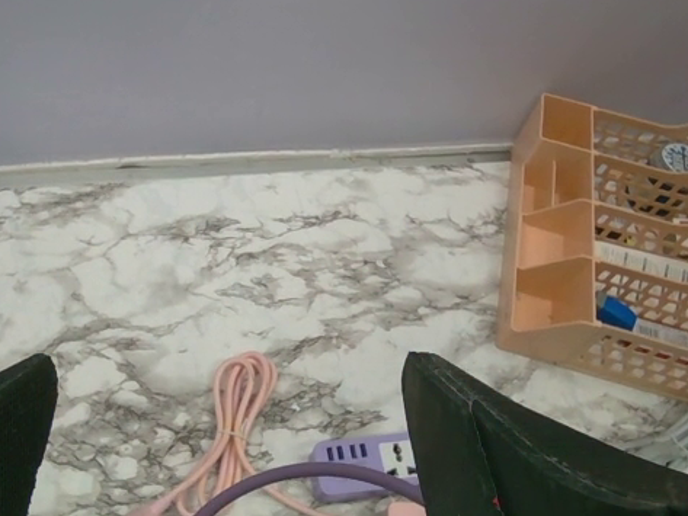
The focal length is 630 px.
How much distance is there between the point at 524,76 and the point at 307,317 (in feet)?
1.313

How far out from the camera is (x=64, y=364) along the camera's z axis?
58.9cm

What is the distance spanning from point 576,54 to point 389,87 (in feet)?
0.739

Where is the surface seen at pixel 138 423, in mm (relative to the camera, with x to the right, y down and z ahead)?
(-195, 157, 572)

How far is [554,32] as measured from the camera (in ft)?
2.488

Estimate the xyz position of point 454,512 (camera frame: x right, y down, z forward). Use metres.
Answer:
(0.020, 0.046, 0.116)

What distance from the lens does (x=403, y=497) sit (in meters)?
0.589

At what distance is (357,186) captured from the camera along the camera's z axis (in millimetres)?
799

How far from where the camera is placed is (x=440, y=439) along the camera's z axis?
12.3cm

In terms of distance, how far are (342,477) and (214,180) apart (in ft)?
1.263

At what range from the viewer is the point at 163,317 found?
642 millimetres

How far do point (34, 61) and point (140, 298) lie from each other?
0.264 m

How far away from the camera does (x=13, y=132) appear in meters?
0.677

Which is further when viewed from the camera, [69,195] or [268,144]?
[268,144]

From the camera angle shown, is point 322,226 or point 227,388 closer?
point 227,388

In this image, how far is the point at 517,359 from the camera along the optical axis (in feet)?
2.307

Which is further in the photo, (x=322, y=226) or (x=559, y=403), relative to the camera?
(x=322, y=226)
